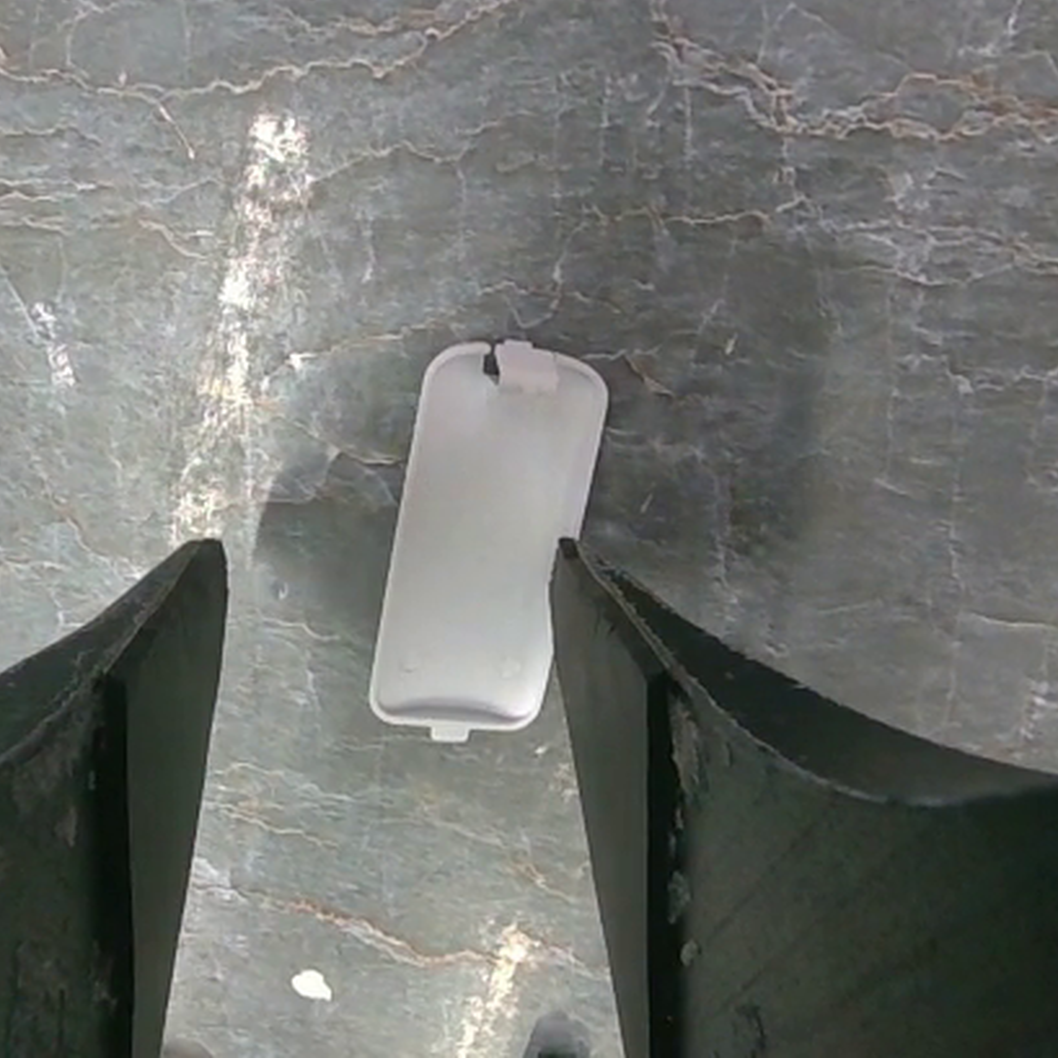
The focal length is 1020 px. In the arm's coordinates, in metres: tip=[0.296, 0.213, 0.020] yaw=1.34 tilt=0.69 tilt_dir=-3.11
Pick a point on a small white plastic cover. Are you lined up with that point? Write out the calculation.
Small white plastic cover: pixel (503, 451)
Spot straight below the gripper: (396, 542)
Error right in the picture ~ 0.017 m
Error up in the picture ~ 0.015 m
Picture right, in the arm's axes = (cos(yaw), sin(yaw)) = (cos(1.34), sin(1.34)) = (0.229, 0.973)
Picture up, in the arm's axes = (-sin(yaw), cos(yaw)) = (-0.973, 0.229)
Move = error right * picture right + error up * picture up = 0.017 * (0.229, 0.973) + 0.015 * (-0.973, 0.229) = (-0.011, 0.020) m
Target = tip + move = (0.296, 0.213) + (-0.011, 0.020) = (0.285, 0.233) m
Length of the move = sqrt((-0.011)**2 + 0.020**2) = 0.023 m
Lined up (within 0.02 m)? 0.023 >= 0.02, so no
